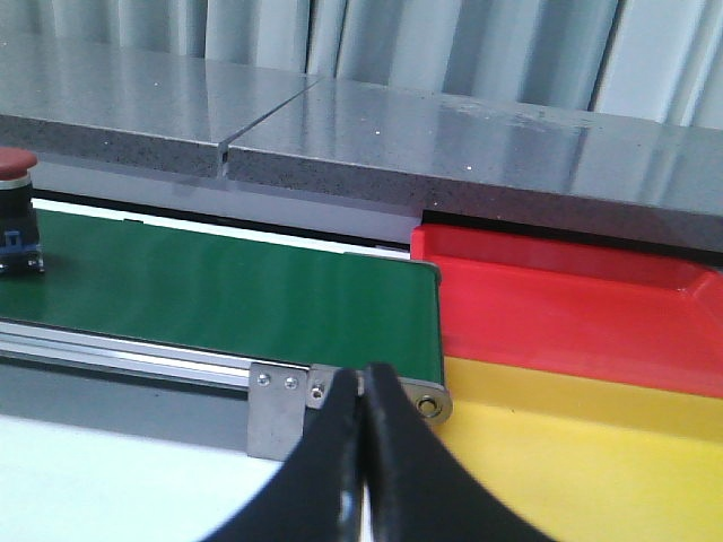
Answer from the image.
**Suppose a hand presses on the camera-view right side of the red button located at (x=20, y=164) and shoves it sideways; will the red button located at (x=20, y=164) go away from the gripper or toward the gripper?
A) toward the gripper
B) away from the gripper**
B

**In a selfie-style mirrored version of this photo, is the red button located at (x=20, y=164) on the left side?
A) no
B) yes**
A

